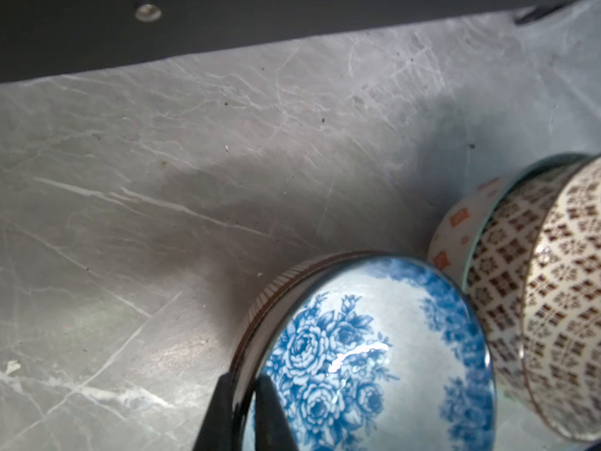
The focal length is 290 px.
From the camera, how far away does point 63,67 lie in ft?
0.37

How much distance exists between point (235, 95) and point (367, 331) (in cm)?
13.5

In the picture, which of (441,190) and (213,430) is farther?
(441,190)

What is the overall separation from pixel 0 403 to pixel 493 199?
261 millimetres

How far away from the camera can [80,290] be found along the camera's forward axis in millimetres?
133

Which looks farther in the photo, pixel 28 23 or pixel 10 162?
pixel 10 162

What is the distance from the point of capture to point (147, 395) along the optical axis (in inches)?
5.96

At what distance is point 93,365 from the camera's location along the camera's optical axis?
0.456 feet

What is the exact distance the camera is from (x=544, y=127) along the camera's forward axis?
23.7cm

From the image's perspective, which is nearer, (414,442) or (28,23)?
(28,23)

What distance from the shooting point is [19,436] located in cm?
12.8

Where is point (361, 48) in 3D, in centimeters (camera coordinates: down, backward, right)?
(-9.7, -17.9, 3.3)

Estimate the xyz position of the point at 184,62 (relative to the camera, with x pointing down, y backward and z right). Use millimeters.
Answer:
(-80, -142, -61)

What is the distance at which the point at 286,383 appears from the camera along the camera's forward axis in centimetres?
14.3

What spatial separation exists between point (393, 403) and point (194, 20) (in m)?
0.18

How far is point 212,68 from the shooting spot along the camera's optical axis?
14.8cm

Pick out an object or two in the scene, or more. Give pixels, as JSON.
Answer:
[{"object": "striped bowl", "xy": [289, 280]}]

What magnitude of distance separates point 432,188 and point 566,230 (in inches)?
2.49
